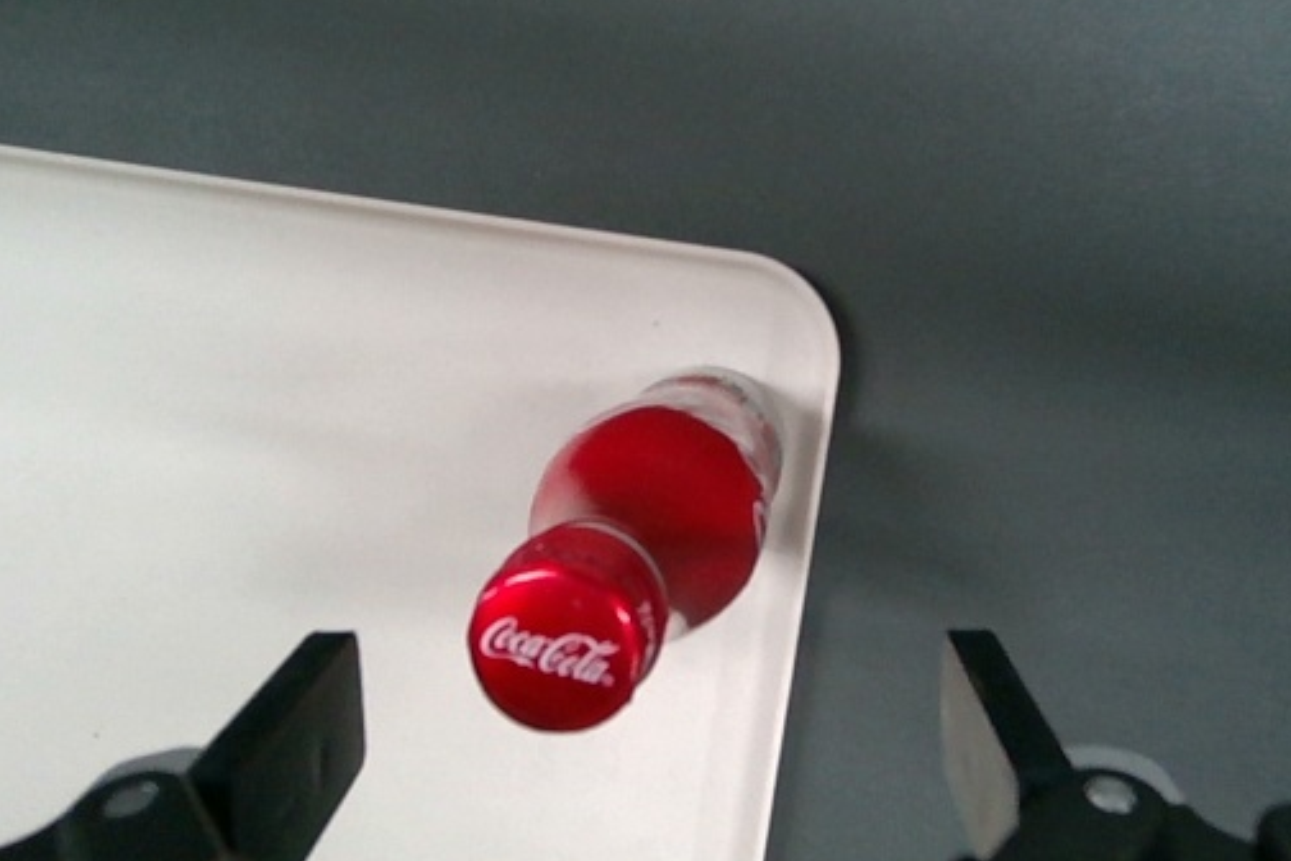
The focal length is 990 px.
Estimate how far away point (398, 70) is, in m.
0.33
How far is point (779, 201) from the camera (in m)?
0.32
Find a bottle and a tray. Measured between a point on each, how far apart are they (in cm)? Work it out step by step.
Bottle: at (654, 495), depth ≈ 20.0 cm
Tray: at (198, 424), depth ≈ 33.9 cm
Offset across the image ≈ 16.4 cm
Depth offset = 33.9 − 20.0 = 13.9 cm
Total distance = √(offset across the image² + depth offset²) = √(16.4² + 13.9²) = 21.5 cm
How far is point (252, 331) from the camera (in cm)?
33.7
